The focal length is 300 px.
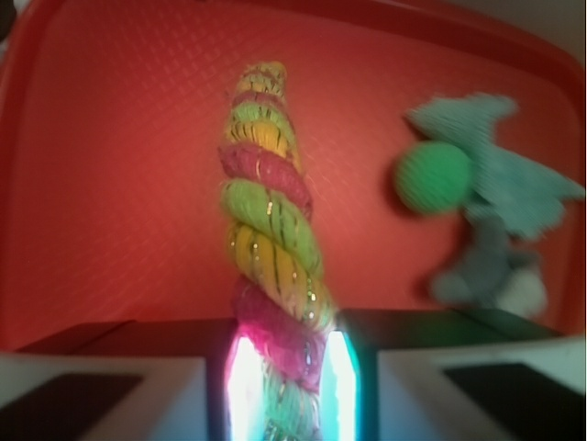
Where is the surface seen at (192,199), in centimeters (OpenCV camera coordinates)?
(-5.2, -1.5, 18.3)

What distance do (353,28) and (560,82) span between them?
154 millimetres

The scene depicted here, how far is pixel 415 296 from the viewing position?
190 millimetres

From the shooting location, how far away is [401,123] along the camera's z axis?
0.187 meters

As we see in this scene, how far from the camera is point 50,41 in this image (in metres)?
0.173

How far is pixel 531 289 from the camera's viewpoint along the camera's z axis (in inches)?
6.09

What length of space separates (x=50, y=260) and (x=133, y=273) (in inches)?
2.10

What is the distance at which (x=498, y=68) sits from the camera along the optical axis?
189 millimetres

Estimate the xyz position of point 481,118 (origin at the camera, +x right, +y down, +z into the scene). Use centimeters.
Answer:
(11.5, -6.1, 16.4)

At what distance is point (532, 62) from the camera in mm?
184

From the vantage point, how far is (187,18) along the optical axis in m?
0.179

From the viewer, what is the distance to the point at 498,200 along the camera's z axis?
0.590ft

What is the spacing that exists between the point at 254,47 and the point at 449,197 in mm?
145

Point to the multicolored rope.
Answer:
[271, 239]

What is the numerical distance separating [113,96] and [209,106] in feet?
0.196
